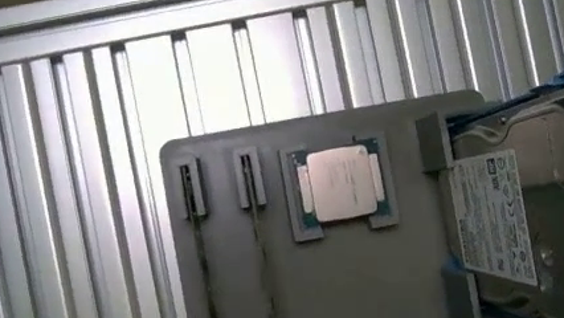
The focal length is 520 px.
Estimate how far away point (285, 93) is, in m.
0.334
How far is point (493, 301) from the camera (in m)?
0.274
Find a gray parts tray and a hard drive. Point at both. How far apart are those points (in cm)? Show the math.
Gray parts tray: at (354, 285), depth ~ 32.4 cm
Hard drive: at (560, 231), depth ~ 20.6 cm
Gap in the image plane ~ 7.2 cm
Depth gap = 32.4 - 20.6 = 11.8 cm
Distance = sqrt(gap in the image plane**2 + depth gap**2) = sqrt(7.2**2 + 11.8**2) = 13.8 cm
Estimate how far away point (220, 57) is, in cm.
33.5
